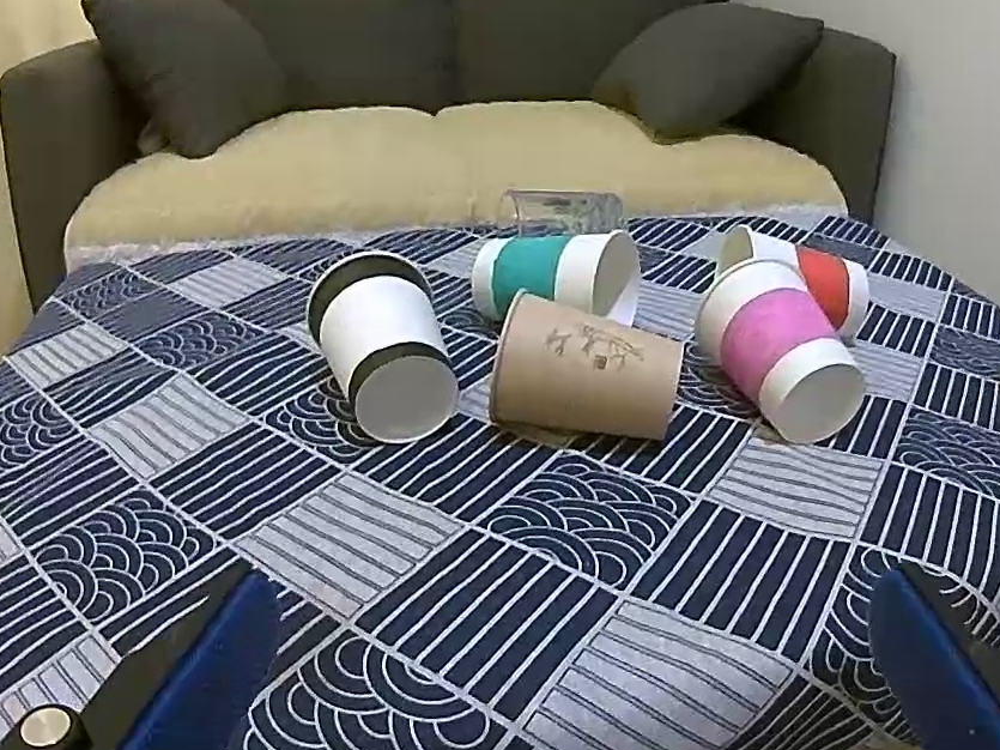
[request] A tray lid slides in from the camera's right side. Which is hidden last: the black-and-white cup at <385, 346> or the brown cup at <588, 370>?
[reply] the black-and-white cup
[request] To carry the brown cup at <588, 370> over to the pink cup at <780, 346>, should the arm head toward the right side of the frame?
[reply] yes
[request] Would the right arm have the shorter reach to the pink cup at <780, 346>, if arms stood at the photo's left and right edges?
[reply] yes
